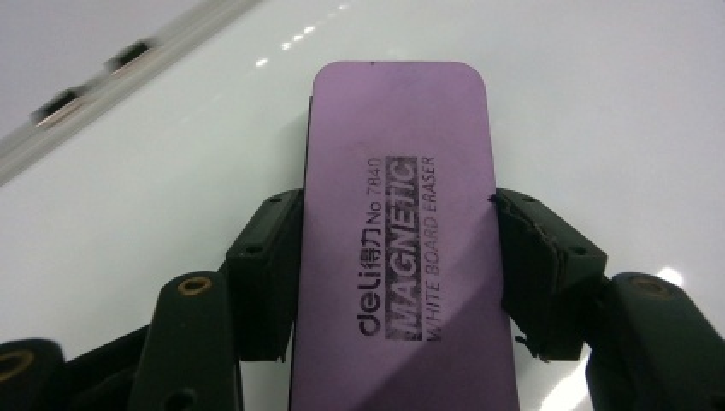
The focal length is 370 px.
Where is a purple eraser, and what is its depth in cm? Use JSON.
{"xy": [404, 334], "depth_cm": 7.7}
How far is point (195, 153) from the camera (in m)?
0.139
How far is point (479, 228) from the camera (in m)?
0.086
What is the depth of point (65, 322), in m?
0.122
